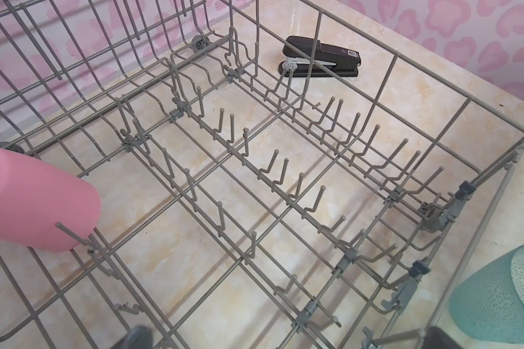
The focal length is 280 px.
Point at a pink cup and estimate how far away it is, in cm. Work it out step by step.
Location: (3, 192)
Opposite edges: (6, 240), (30, 157)
Apparent size = sqrt((30 - 6)^2 + (240 - 157)^2) = 86 px
Physical size ≈ 7.2 cm
Distance from the camera = focal length * physical size / apparent size = 280 * 7.2 / 86 = 23.4 cm
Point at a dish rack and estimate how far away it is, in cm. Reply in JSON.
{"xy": [107, 110], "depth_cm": 44.1}
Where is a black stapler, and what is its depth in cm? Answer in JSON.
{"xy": [340, 59], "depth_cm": 51.7}
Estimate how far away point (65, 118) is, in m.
0.427
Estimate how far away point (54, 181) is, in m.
0.262
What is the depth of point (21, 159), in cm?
24.2
